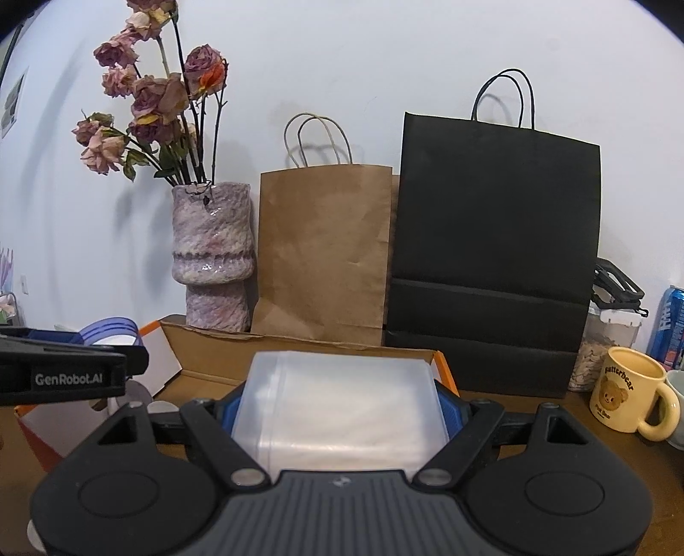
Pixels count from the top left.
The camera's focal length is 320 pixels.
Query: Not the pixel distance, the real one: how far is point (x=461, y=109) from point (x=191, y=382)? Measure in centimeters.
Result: I get 52.5 cm.
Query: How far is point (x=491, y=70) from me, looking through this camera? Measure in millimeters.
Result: Looks like 343 mm.
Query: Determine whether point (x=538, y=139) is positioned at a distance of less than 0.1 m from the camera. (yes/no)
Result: No.
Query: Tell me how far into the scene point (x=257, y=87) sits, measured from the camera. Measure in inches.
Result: Roughly 17.3 in from the viewpoint.
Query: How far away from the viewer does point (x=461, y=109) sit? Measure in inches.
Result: Maybe 14.9 in.
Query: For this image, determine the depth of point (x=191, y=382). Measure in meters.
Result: Looks like 0.347 m.
